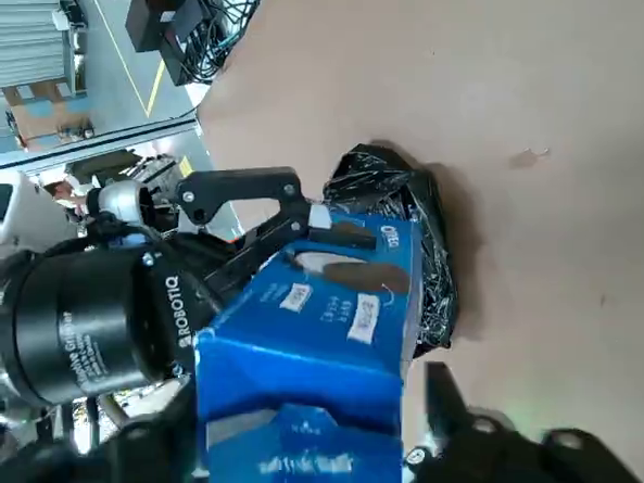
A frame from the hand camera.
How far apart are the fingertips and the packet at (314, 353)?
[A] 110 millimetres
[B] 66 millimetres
[B] 66 millimetres
